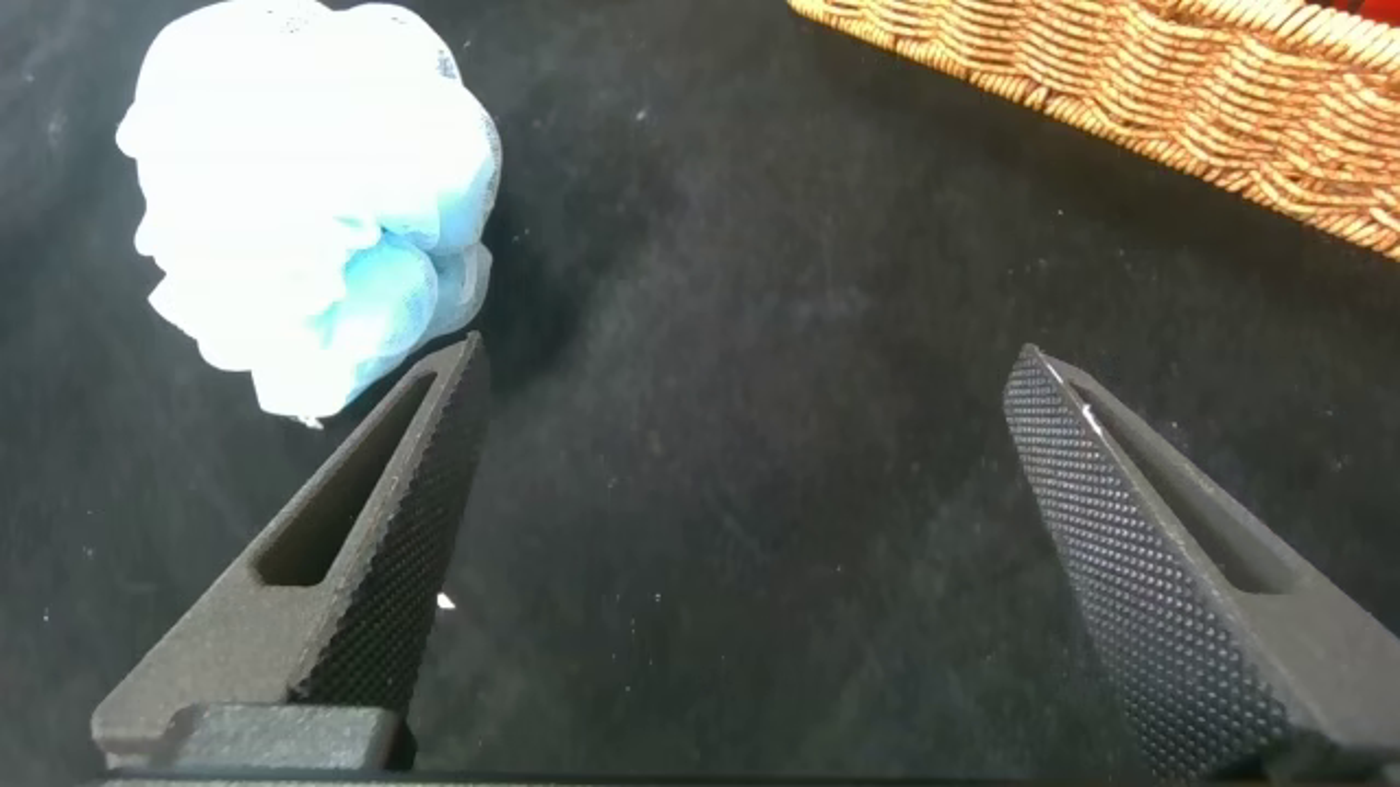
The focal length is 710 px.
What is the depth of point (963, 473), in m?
0.22
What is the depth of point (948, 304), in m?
0.24
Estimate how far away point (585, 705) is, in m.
0.24
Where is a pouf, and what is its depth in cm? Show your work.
Pixel: (307, 197)
Edge pixels: (143, 213), (491, 213)
Apparent size = 491 − 143 = 348 px
Actual size ≈ 11.3 cm
Depth = focal length × actual size ÷ apparent size = 710 × 11.3 ÷ 348 = 23.1 cm
